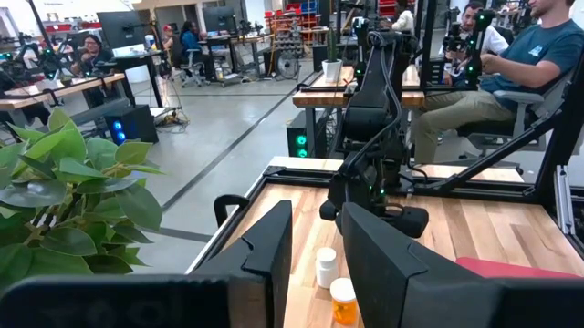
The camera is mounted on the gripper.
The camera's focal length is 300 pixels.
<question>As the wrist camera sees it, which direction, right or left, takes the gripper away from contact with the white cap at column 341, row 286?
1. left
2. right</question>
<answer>1</answer>
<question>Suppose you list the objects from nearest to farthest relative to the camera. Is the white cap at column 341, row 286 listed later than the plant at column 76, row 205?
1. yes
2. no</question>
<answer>1</answer>
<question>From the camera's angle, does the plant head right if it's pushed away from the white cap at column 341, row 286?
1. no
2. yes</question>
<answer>1</answer>
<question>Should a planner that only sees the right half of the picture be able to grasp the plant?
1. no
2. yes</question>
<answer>1</answer>
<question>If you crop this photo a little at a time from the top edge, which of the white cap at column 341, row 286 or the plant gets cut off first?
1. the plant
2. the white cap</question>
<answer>1</answer>
